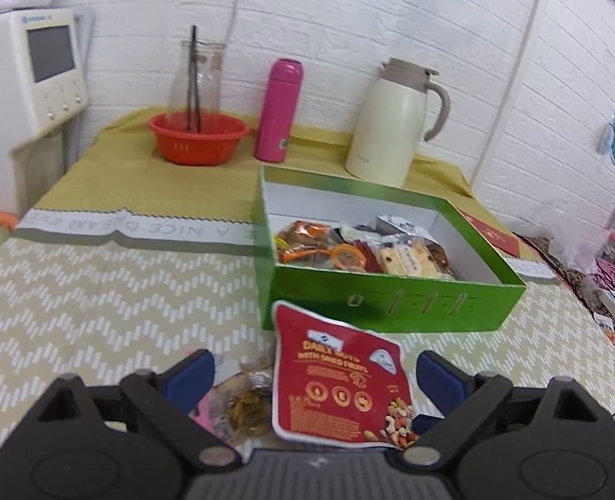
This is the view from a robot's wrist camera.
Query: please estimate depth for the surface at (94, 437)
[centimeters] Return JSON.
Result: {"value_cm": 5.4}
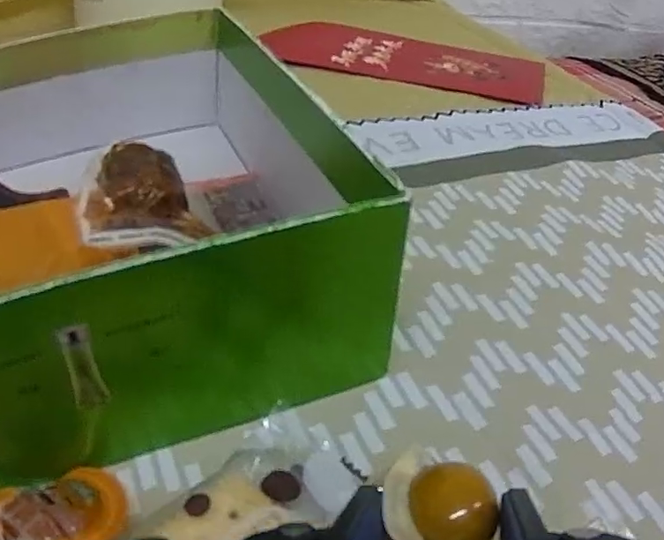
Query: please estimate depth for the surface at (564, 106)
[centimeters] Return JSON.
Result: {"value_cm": 41.7}
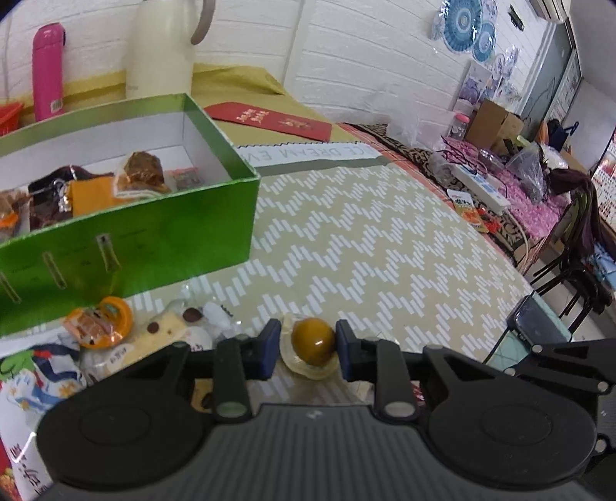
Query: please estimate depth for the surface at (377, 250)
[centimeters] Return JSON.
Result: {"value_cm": 25.0}
